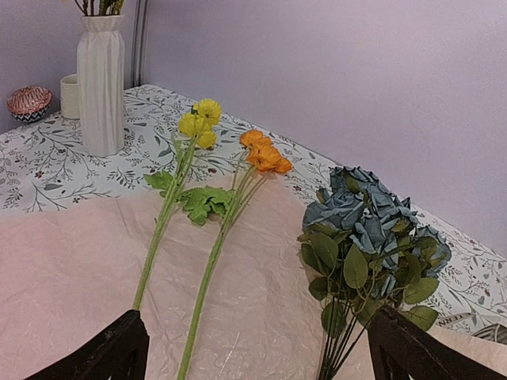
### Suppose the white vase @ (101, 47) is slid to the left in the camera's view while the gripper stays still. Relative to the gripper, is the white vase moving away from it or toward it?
Away from it.

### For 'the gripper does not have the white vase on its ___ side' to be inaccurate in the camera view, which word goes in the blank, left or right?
Left.

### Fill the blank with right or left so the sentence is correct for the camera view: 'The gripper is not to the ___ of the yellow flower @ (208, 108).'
Left.

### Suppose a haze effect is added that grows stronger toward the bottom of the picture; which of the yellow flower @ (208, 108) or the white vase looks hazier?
The yellow flower.

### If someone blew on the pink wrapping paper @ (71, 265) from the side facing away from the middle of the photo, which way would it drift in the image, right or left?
Right.

